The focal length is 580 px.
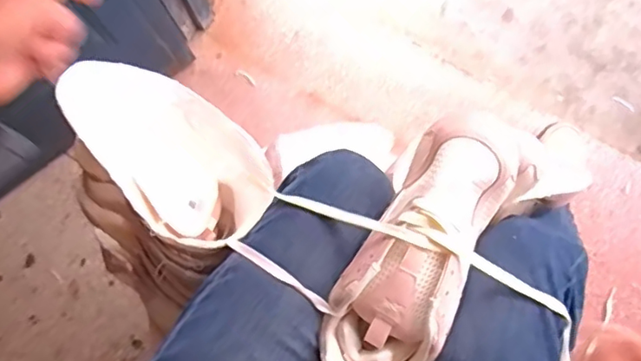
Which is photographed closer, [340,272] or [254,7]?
[340,272]

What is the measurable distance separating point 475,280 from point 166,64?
706 millimetres

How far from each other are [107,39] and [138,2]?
0.074 m

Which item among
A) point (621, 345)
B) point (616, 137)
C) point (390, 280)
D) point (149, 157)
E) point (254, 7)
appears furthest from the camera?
point (254, 7)

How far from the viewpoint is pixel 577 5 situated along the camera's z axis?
1.062 m

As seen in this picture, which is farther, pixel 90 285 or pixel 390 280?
pixel 90 285

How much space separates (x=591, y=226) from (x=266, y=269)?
638 millimetres

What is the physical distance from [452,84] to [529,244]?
0.577m

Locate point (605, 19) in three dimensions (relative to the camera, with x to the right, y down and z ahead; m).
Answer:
(0.517, -0.292, 1.047)

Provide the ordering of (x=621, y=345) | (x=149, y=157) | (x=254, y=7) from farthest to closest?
1. (x=254, y=7)
2. (x=149, y=157)
3. (x=621, y=345)

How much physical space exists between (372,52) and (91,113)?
0.617m

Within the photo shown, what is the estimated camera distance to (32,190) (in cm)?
102.8

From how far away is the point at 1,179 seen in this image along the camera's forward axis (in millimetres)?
382

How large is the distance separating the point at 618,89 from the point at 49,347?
104.8 centimetres

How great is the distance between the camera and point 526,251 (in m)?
0.470

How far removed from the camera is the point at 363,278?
0.435m

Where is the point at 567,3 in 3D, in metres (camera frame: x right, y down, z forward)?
(0.455, -0.324, 1.065)

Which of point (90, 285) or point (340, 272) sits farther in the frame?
point (90, 285)

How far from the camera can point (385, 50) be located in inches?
41.00

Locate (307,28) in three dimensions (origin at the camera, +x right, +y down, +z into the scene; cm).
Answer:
(-2.3, -27.8, 107.4)

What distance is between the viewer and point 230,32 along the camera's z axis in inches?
42.92

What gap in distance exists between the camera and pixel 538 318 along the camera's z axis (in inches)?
17.67

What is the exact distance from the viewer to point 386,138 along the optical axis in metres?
0.821
